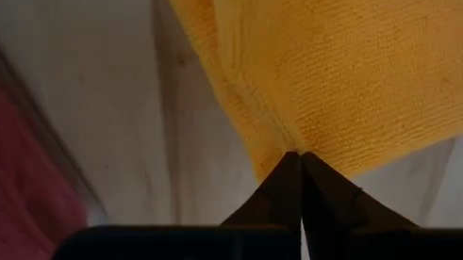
[request] Left or right: where is the pink towel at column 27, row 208 relative to the jaws?
[reply] Left.
[request] I need the approach-axis distance from the fingertips to the pink towel.
[reply] 6 mm.
[request] image from the wrist: is it up or down to get on the pink towel
[reply] Down.
